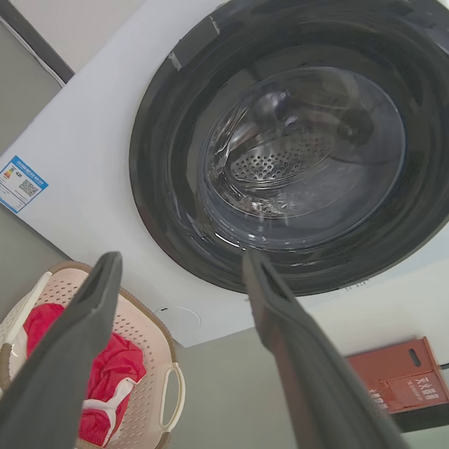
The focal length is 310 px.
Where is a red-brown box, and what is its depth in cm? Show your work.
Location: (403, 374)
Edge pixels: (390, 345), (408, 411)
Span in the image = √((408 - 390)² + (411 - 345)²) = 68 px
True span ≈ 44.3 cm
Distance from the camera = focal length × true span / span in the image = 310 × 44.3 / 68 = 202.0 cm
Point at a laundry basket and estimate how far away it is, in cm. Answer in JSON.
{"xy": [144, 325], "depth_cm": 57.9}
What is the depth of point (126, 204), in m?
0.566
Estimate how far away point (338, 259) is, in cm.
56.6
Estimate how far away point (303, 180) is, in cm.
55.1
